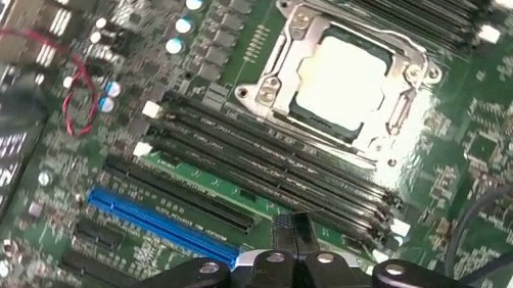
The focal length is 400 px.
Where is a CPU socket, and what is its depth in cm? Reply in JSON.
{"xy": [340, 80], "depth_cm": 22.3}
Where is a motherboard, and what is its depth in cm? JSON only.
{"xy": [290, 59], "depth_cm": 22.4}
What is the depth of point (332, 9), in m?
0.23
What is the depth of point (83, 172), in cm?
23.1
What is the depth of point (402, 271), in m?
0.10
